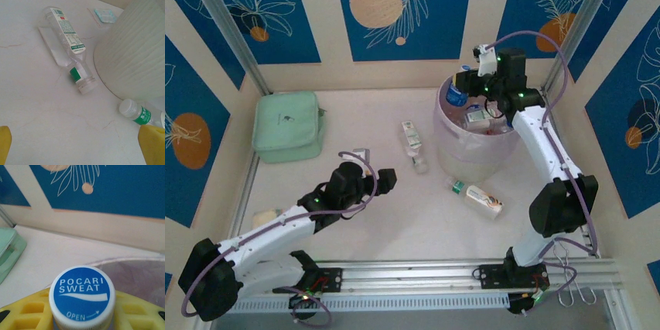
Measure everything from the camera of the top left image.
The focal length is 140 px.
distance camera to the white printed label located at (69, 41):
27.5cm.
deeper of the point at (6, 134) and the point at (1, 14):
The point at (1, 14).
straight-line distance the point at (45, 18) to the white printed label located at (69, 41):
8.7cm.
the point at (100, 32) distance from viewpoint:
45.7cm.
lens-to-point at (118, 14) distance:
59.0cm.
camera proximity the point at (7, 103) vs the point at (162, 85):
The point at (7, 103).
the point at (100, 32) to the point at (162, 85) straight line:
26.6cm.
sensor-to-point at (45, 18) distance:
29.8cm.
